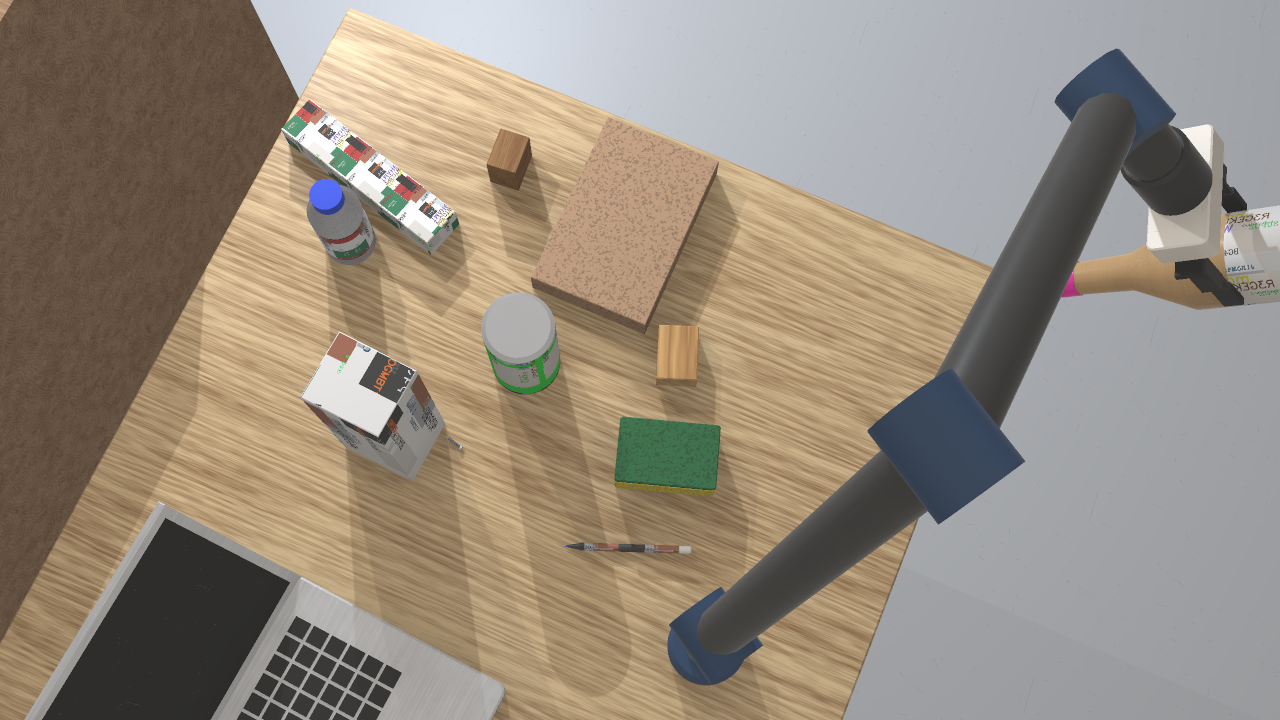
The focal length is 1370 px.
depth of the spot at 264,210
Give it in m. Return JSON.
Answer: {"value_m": 1.37}
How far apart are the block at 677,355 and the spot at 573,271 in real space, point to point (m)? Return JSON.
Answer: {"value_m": 0.13}
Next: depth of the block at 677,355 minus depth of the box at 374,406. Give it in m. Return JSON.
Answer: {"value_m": 0.19}
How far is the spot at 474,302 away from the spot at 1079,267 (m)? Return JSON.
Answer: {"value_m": 0.57}
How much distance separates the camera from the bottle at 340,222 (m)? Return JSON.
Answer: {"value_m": 1.27}
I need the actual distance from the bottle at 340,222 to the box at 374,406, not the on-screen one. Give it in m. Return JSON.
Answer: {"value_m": 0.23}
